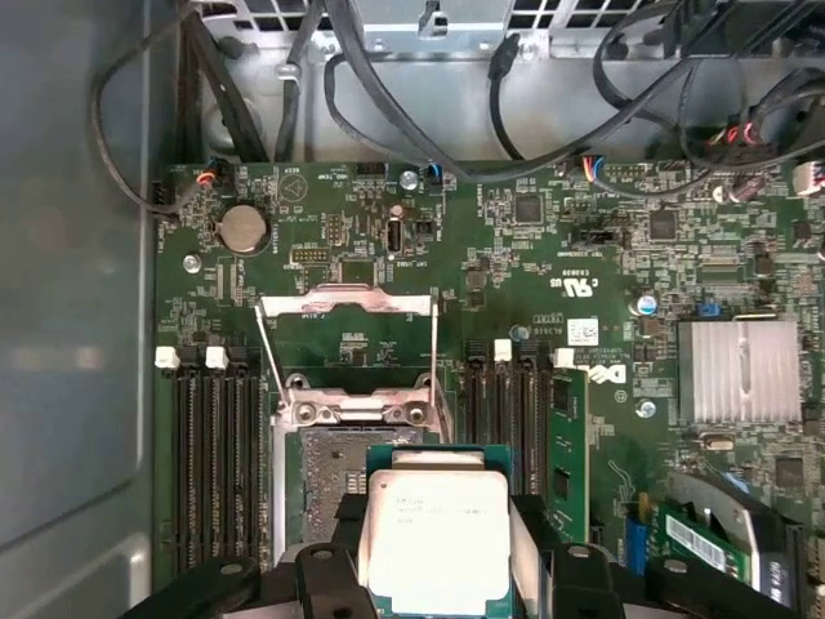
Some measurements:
| the silver heatsink width across | 46 millimeters |
| the silver heatsink depth estimate | 206 millimeters |
